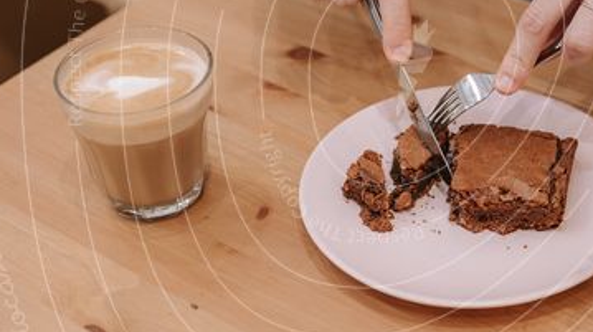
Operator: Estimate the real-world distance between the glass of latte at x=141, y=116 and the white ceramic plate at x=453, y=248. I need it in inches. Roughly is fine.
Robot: About 7 in apart.
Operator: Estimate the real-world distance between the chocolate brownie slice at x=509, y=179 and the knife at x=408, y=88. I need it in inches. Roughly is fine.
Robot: About 4 in apart.
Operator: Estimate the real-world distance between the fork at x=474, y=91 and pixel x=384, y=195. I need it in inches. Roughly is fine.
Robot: About 3 in apart.
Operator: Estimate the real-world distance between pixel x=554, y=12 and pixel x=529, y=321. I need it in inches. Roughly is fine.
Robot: About 7 in apart.
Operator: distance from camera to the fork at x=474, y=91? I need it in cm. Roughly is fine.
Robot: Looks like 80 cm.
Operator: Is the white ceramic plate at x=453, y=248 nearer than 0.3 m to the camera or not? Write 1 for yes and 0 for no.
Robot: 0
